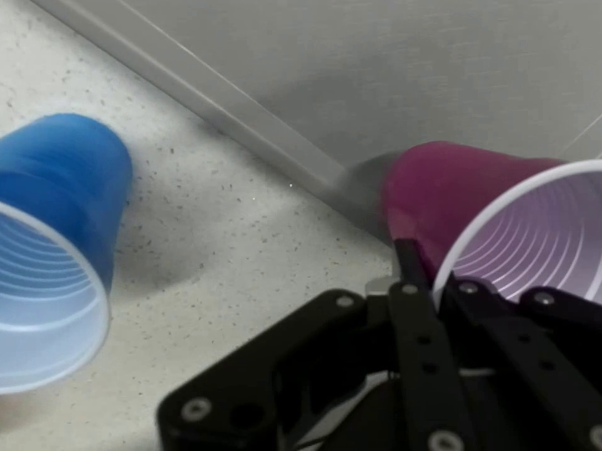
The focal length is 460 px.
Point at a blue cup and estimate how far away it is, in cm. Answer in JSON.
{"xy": [21, 250], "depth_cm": 22.6}
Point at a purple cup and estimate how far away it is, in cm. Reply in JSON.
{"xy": [540, 231], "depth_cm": 19.8}
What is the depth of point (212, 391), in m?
0.088
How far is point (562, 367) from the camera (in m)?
0.088
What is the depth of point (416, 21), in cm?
23.9
